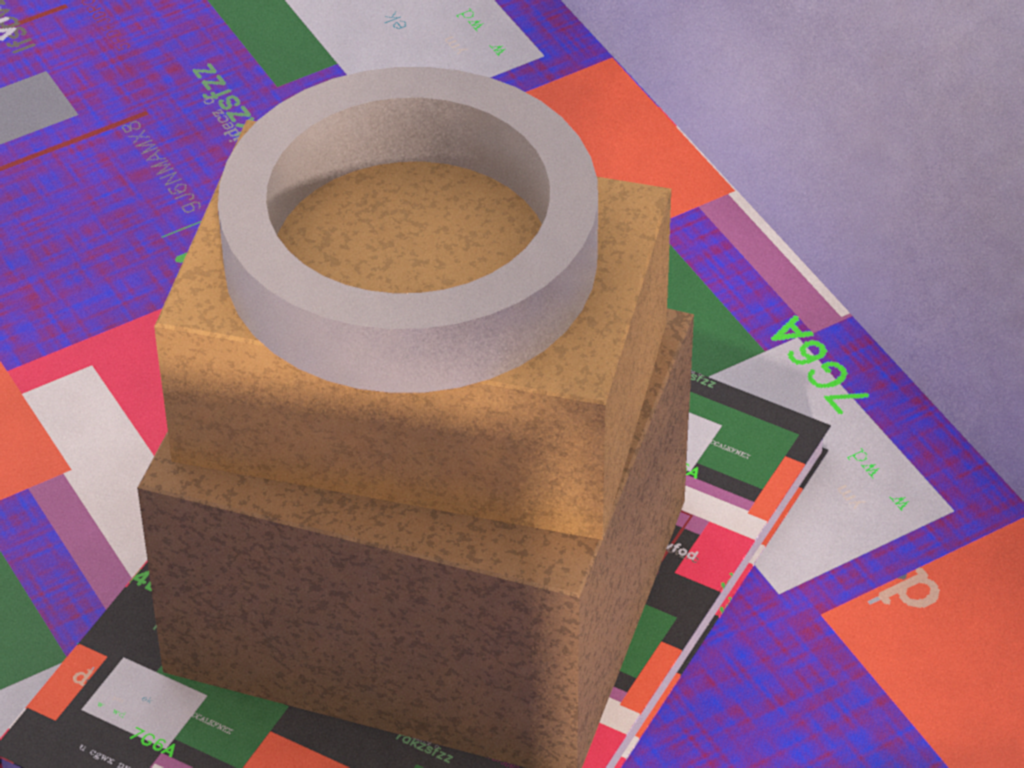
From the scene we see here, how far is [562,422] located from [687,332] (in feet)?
0.325

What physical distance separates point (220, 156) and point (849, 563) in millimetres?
280

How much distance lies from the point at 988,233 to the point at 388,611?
222 millimetres

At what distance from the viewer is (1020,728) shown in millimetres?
955

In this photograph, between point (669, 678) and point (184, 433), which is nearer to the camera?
point (184, 433)

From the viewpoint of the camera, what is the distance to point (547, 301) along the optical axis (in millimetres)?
838

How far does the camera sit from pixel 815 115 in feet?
3.414

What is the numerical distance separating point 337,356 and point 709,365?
24.9 centimetres

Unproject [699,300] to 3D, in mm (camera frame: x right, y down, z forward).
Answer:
(63, -28, 1078)

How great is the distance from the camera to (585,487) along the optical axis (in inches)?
33.98

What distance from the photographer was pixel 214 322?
85.8cm

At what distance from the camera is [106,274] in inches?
42.85

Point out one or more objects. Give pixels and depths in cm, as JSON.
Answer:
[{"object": "box", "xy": [438, 442], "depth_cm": 86.4}]

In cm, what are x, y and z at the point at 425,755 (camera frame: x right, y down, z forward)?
(-2.5, 10.8, 93.4)

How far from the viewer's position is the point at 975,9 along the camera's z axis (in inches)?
36.51

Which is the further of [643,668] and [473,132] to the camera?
[643,668]

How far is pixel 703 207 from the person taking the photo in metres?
1.109

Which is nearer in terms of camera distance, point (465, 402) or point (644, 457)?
point (465, 402)
